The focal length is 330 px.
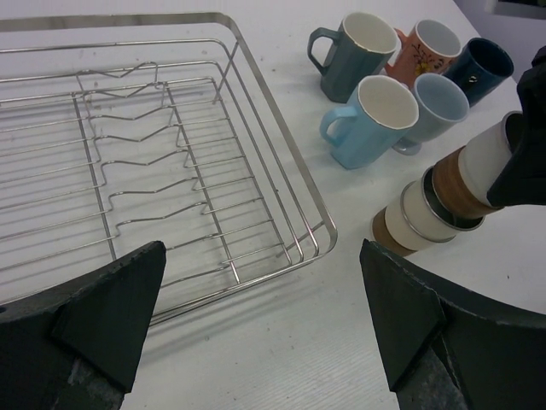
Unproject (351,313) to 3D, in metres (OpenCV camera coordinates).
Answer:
(0.085, 0.122, 0.386)

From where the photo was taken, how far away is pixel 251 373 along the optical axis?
33.3cm

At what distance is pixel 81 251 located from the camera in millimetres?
342

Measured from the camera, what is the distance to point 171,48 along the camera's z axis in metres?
0.489

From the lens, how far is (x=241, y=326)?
0.350 meters

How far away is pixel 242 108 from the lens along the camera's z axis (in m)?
0.475

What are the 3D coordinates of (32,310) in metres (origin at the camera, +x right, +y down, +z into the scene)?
(-0.055, 0.023, 0.074)

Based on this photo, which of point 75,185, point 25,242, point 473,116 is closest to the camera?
point 25,242

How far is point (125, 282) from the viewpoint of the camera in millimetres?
113

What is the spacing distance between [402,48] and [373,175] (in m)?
0.217

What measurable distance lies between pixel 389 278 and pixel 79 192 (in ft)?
1.194

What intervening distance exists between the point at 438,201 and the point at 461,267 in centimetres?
17.9

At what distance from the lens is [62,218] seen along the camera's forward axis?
1.152 feet

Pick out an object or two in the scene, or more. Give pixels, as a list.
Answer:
- pale blue-grey cup (435, 106)

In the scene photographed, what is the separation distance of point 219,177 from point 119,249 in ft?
0.468

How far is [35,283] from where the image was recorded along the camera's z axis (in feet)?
1.048

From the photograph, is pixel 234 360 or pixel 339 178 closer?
pixel 234 360

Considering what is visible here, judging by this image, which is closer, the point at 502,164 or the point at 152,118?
the point at 502,164
